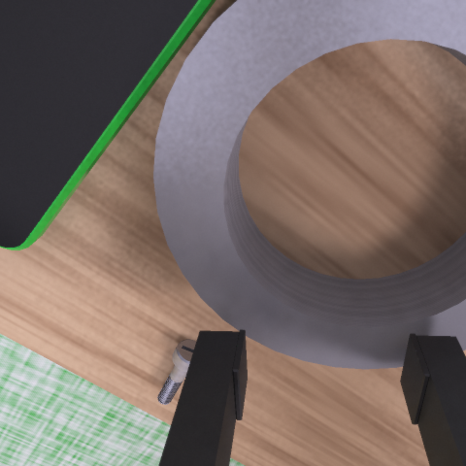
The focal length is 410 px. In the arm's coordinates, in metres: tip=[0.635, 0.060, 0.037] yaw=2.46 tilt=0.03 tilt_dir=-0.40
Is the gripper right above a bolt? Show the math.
Bolt: at (178, 372)
Going straight down, the gripper lands at: (324, 341)
Gap right in the picture ≈ -0.053 m
Gap up in the picture ≈ -0.034 m
Picture right, in the arm's axes = (cos(yaw), sin(yaw)) = (cos(2.46), sin(2.46)) = (-0.777, 0.630)
Picture up, in the arm's axes = (-sin(yaw), cos(yaw)) = (-0.630, -0.777)
Move = gap right * picture right + gap up * picture up = -0.053 * (-0.777, 0.630) + (-0.034) * (-0.630, -0.777) = (0.063, -0.007) m
New position = tip + move = (0.635, 0.060) + (0.063, -0.007) = (0.698, 0.053) m
Length of the move = sqrt(0.063^2 + (-0.007)^2) = 0.063 m
Lined up (within 0.02 m)? 0.063 >= 0.02, so no
